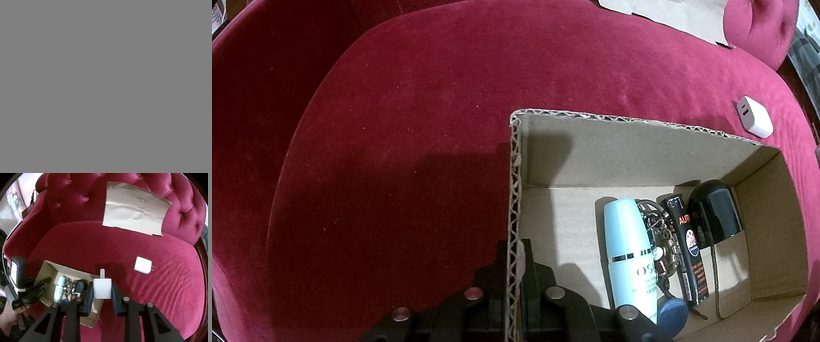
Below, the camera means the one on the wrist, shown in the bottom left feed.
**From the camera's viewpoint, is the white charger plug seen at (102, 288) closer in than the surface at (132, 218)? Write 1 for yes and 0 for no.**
1

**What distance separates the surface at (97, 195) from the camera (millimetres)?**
It's 283 mm away.

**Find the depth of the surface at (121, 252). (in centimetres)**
Somewhere near 28.2 cm.

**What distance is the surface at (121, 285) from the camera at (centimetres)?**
Roughly 22.8 cm from the viewpoint.

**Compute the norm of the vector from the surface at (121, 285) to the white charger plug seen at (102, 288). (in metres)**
Around 0.136 m, point to point.

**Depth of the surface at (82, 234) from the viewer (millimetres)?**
About 348 mm from the camera.

